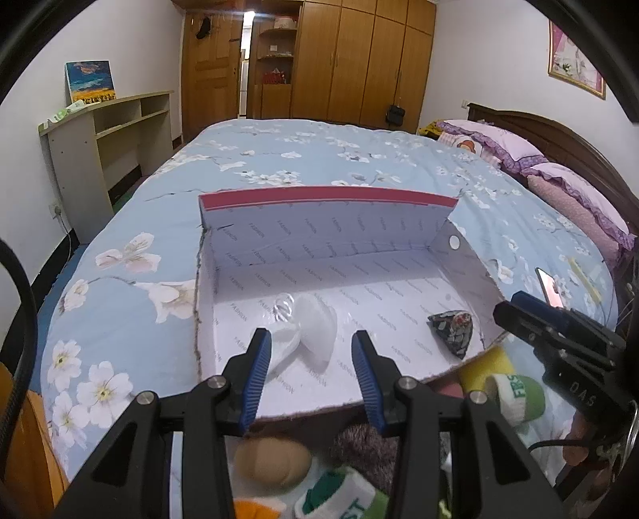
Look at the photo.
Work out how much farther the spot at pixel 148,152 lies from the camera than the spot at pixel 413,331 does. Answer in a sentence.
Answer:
Seen from the camera, the spot at pixel 148,152 lies further off than the spot at pixel 413,331 by about 1.379 m.
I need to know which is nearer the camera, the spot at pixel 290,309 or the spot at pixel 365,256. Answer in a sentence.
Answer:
Of the spot at pixel 290,309 and the spot at pixel 365,256, the one in front from the camera's view is the spot at pixel 290,309.
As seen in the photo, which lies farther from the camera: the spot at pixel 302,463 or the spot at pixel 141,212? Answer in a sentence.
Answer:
In terms of distance to the camera, between the spot at pixel 302,463 and the spot at pixel 141,212 the larger belongs to the spot at pixel 141,212.
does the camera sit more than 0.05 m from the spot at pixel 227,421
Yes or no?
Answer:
Yes
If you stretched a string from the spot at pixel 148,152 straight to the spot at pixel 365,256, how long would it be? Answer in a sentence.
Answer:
Taking depth into account, the spot at pixel 148,152 and the spot at pixel 365,256 are 2.217 m apart.
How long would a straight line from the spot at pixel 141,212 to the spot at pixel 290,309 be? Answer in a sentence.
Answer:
The straight-line distance between the spot at pixel 141,212 and the spot at pixel 290,309 is 0.312 m.
